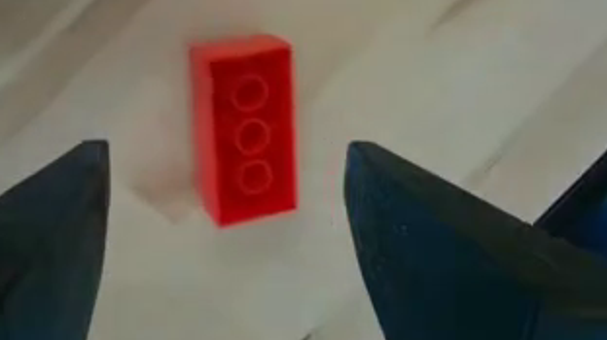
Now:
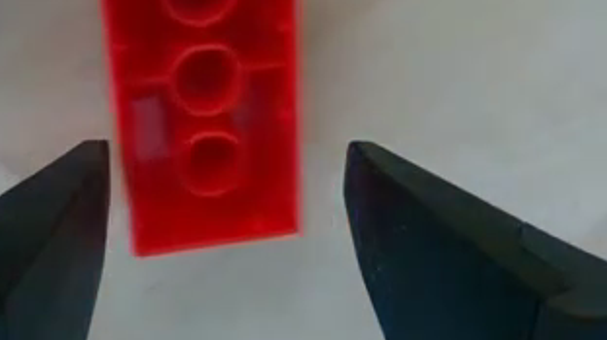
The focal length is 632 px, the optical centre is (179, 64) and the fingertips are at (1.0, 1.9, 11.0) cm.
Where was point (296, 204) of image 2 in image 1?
[295, 194]
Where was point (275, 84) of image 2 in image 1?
[285, 135]
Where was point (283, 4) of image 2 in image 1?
[288, 98]
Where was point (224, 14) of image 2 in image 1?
[261, 104]
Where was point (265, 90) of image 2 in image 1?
[280, 138]
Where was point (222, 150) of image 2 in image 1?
[259, 170]
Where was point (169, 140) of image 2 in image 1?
[233, 166]
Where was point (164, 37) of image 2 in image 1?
[232, 117]
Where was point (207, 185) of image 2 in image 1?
[253, 187]
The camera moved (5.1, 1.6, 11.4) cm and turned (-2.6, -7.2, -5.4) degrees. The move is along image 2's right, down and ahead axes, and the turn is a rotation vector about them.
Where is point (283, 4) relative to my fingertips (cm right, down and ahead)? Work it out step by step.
In image 1: (288, 98)
Lens distortion: small
Corrected for the turn = (288, 98) rotated by (2.6, 7.2, 5.4) degrees = (369, 84)
Disparity in x = 369 - 283 = 86 px
Pixels from centre = 369 - 179 = 190 px
Depth = (focal length * move right - pixels from centre * move ahead) / disparity = (632 * 5.1 - 190 * 11.4) / 86 = (3223.2 - 2166) / 86 = 1057.2 / 86 = 12.3 cm
Right of the camera = (x - centre x) * depth / focal length = (283 - 179) * 12.3 / 632 = 2.0 cm
Down from the camera = (y - centre y) * depth / focal length = (4 - 64) * 12.3 / 632 = -1.2 cm
From the fingertips = (right, down, depth) - fingertips = (2.0, -1.2, 12.3) - (1.0, 1.9, 11.0) = (1.0, -3.1, 1.3) cm
If I closed now, would that point be between the fingertips? no
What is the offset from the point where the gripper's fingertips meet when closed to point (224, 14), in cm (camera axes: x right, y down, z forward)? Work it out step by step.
In image 1: (261, 104)
Lens distortion: small
Corrected for the turn = (261, 104) rotated by (2.6, 7.2, 5.4) degrees = (340, 87)
Disparity in x = 340 - 224 = 116 px
Pixels from centre = 340 - 179 = 161 px
Depth = (focal length * move right - pixels from centre * move ahead) / disparity = (632 * 5.1 - 161 * 11.4) / 116 = (3223.2 - 1835.4) / 116 = 1387.8 / 116 = 12.0 cm
Right of the camera = (x - centre x) * depth / focal length = (224 - 179) * 12.0 / 632 = 0.9 cm
Down from the camera = (y - centre y) * depth / focal length = (14 - 64) * 12.0 / 632 = -0.9 cm
From the fingertips = (right, down, depth) - fingertips = (0.9, -0.9, 12.0) - (1.0, 1.9, 11.0) = (-0.1, -2.8, 1.0) cm
If I closed now, would that point be between the fingertips? no
